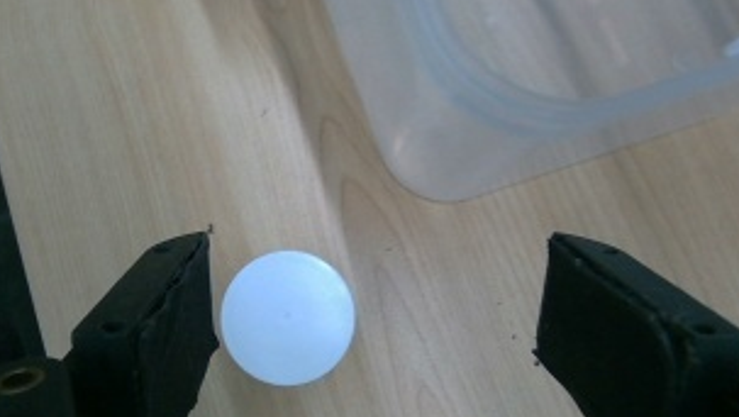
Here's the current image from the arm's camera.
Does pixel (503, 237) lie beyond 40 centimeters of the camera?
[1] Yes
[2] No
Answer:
[2]
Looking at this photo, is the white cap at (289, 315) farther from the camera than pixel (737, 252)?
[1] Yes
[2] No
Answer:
[2]
